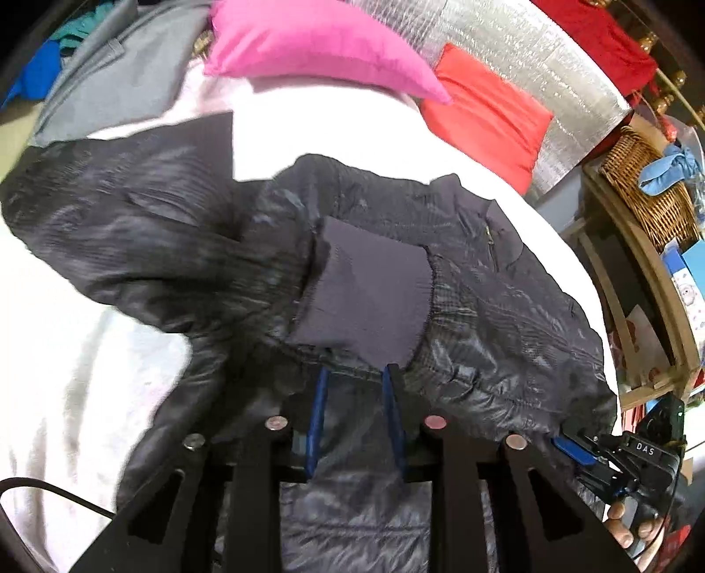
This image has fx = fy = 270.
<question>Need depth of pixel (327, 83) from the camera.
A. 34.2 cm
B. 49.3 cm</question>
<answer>A</answer>
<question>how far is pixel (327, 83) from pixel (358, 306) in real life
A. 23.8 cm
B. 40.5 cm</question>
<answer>B</answer>
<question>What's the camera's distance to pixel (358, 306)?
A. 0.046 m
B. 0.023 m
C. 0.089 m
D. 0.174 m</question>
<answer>D</answer>
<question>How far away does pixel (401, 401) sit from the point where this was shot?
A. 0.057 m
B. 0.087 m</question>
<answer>B</answer>
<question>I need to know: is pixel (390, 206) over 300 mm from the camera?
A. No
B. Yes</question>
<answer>A</answer>
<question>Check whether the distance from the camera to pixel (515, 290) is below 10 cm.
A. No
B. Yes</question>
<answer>A</answer>
